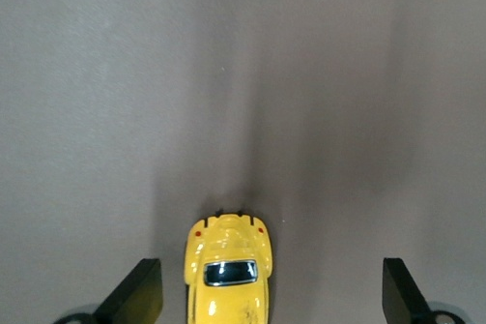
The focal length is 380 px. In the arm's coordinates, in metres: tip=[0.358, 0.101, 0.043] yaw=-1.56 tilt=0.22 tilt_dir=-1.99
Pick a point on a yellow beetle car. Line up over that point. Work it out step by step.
Yellow beetle car: at (228, 257)
Going straight down, the gripper lands at: (262, 224)
Gap right in the picture: about -0.019 m
Gap up in the picture: about -0.007 m
Picture right, in the arm's axes = (cos(yaw), sin(yaw)) = (cos(-1.56), sin(-1.56)) = (0.011, -1.000)
Picture up, in the arm's axes = (-sin(yaw), cos(yaw)) = (1.000, 0.011)
Move = gap right * picture right + gap up * picture up = -0.019 * (0.011, -1.000) + (-0.007) * (1.000, 0.011) = (-0.007, 0.019) m
Target = tip + move = (0.358, 0.101) + (-0.007, 0.019) = (0.351, 0.120) m
Distance to move = sqrt((-0.007)^2 + 0.019^2) = 0.02025 m
Lined up already (within 0.02 m)? 0.02025 >= 0.02, so no
